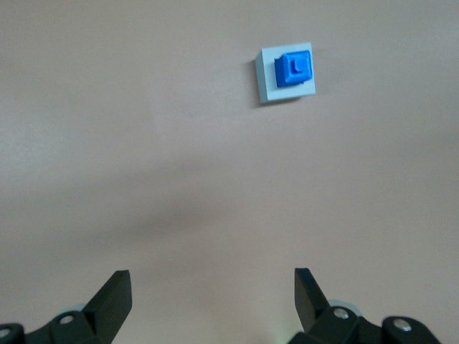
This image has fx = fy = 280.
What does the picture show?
A small bright-blue plastic piece sits on a pale blue block on a plain beige surface, with my two black gripper fingers at the bottom edge.
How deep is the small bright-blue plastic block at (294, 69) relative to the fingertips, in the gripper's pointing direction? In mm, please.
329 mm
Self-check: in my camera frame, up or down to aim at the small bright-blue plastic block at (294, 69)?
Up
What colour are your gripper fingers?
They are black.
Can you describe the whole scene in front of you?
I'm looking at a smooth, mostly empty beige surface with soft shadows and reflections on it. Towards the top is a pale blue block with a smaller bright-blue piece on it. The two black fingers of my gripper are open at the bottom of the view.
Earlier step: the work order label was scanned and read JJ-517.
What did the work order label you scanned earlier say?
It said JJ-517.
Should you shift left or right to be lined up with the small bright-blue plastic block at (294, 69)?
Right
